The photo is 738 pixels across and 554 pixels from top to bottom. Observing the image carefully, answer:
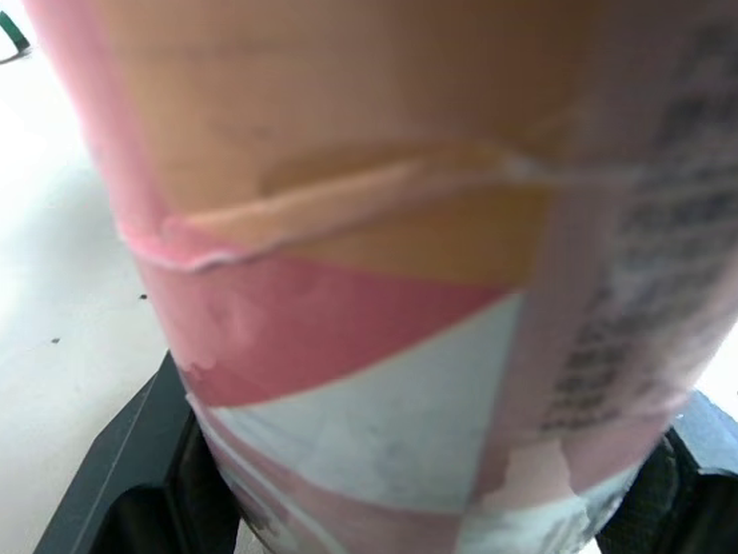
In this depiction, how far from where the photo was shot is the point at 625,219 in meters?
0.04

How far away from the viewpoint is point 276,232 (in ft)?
0.14

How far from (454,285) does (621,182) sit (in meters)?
0.01

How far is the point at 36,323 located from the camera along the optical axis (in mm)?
126

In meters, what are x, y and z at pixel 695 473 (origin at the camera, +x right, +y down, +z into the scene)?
(0.037, 0.022, 0.059)

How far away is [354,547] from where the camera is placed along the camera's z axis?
6.0 cm

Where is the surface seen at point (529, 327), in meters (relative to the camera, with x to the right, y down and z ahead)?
(0.014, 0.004, 0.046)

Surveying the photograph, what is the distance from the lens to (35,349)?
12.0cm

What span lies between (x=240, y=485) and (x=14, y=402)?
7.5 cm

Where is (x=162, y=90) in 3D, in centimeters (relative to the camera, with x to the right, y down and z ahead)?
(-1.6, -1.5, 4.1)

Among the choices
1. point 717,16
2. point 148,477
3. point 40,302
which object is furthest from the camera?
point 40,302

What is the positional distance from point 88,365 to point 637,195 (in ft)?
0.38

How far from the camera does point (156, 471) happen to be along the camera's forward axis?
0.199 feet

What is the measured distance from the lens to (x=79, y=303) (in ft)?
0.43

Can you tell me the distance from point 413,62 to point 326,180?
1.1cm

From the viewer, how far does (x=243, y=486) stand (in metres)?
0.06

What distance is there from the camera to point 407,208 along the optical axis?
4.1 centimetres

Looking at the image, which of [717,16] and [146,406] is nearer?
[717,16]

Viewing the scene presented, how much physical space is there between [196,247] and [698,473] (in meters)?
0.06

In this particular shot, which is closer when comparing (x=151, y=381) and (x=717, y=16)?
(x=717, y=16)

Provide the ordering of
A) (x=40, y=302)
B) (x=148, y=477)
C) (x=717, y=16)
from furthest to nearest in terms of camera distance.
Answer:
(x=40, y=302)
(x=148, y=477)
(x=717, y=16)

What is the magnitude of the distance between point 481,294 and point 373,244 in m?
0.01

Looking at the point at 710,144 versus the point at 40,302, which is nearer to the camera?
the point at 710,144
